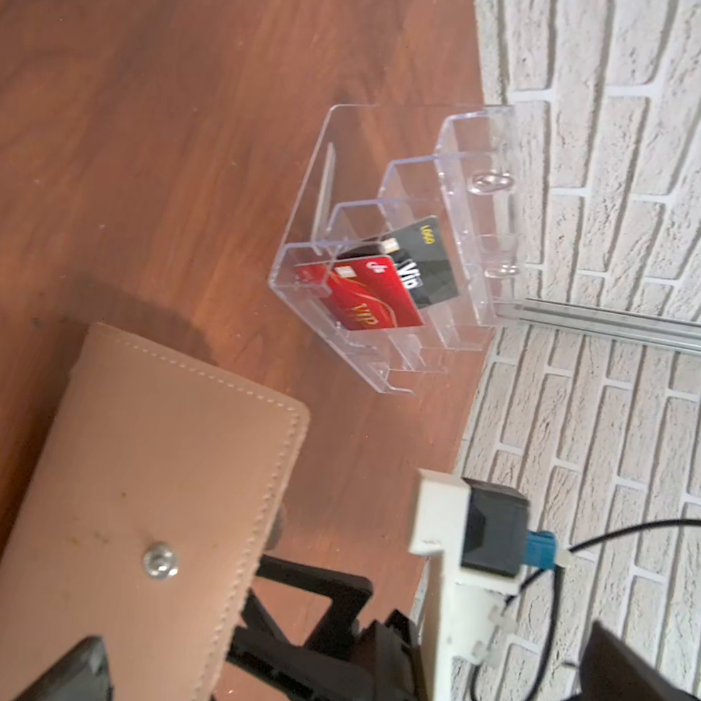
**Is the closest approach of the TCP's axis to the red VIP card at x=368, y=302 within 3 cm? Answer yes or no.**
Yes

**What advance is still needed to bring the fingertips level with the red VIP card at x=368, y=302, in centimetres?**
21.6

